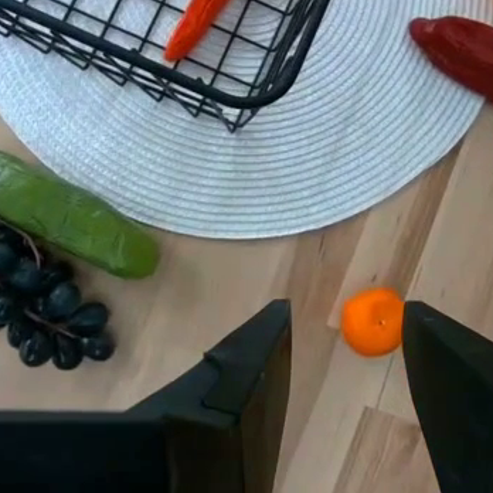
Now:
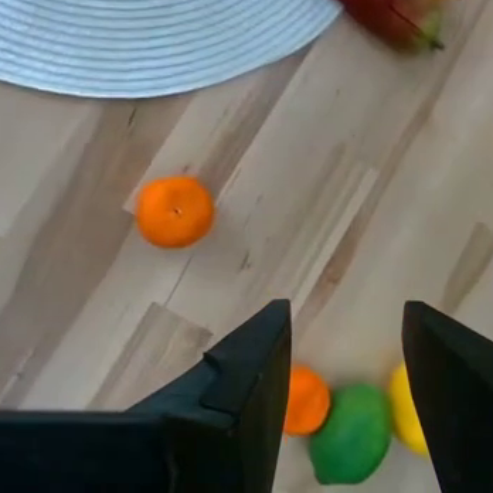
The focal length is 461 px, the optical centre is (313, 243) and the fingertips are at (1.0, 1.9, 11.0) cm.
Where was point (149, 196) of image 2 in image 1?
[352, 313]
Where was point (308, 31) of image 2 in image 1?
[457, 130]
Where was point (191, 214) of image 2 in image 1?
[394, 323]
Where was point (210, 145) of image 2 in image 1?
[390, 253]
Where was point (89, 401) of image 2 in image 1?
out of view
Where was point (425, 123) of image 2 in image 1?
out of view
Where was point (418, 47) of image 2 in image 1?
out of view
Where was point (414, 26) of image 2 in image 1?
out of view
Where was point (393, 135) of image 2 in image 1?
out of view
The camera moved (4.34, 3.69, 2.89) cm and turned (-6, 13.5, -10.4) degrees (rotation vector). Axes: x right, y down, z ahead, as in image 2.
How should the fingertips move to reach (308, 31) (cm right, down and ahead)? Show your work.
Same point in image 1: (457, 130)
Lens distortion: small
Corrected for the turn = (457, 130) rotated by (6, -13.5, 10.4) degrees = (369, 102)
Shift in y = 102 − 31 = 71 px
Pixels from centre = 102 − 243 = -141 px
Depth = (focal length × move down − pixels from centre × move ahead) / shift = (461 × 3.69 − (-141) × 2.89) / 71 = (1701.09 − (-407.49)) / 71 = 2108.58 / 71 = 29.7 cm
Right of the camera = (x − centre x) × depth / focal length = (308 − 313) × 29.7 / 461 = -0.3 cm
Down from the camera = (y − centre y) × depth / focal length = (31 − 243) × 29.7 / 461 = -13.7 cm
Offset = (right, down, depth) − fingertips = (-0.3, -13.7, 29.7) − (1.0, 1.9, 11.0) = (-1.3, -15.6, 18.7) cm
Would the fingertips close on that exact spot? no
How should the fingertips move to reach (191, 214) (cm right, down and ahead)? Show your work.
Same point in image 1: (394, 323)
Lens distortion: small
Corrected for the turn = (394, 323) rotated by (6, -13.5, 10.4) degrees = (274, 277)
Shift in x = 274 − 191 = 83 px
Pixels from centre = 274 − 313 = -39 px
Depth = (focal length × move right − pixels from centre × move ahead) / shift = (461 × 4.34 − (-39) × 2.89) / 83 = (2000.74 − (-112.71)) / 83 = 2113.45 / 83 = 25.5 cm
Right of the camera = (x − centre x) × depth / focal length = (191 − 313) × 25.5 / 461 = -6.7 cm
Down from the camera = (y − centre y) × depth / focal length = (214 − 243) × 25.5 / 461 = -1.6 cm
Offset = (right, down, depth) − fingertips = (-6.7, -1.6, 25.5) − (1.0, 1.9, 11.0) = (-7.7, -3.5, 14.5) cm
Would the fingertips close on that exact spot? no
